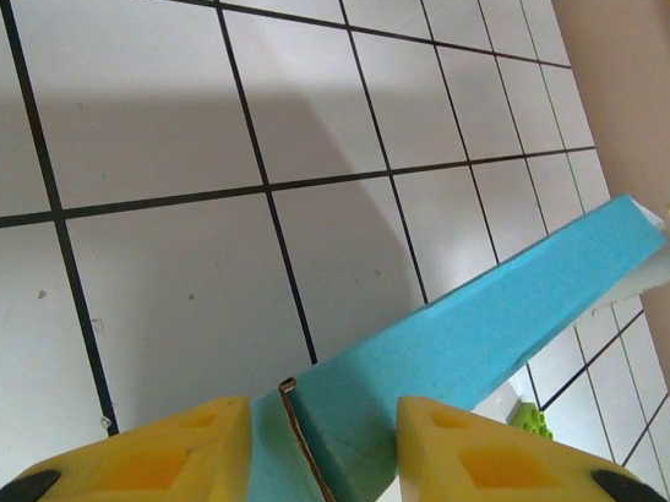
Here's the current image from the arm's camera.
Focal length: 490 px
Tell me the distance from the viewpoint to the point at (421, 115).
Around 35.3cm.

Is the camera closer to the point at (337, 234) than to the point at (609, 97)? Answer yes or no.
Yes.

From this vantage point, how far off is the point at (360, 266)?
Around 28.0cm.

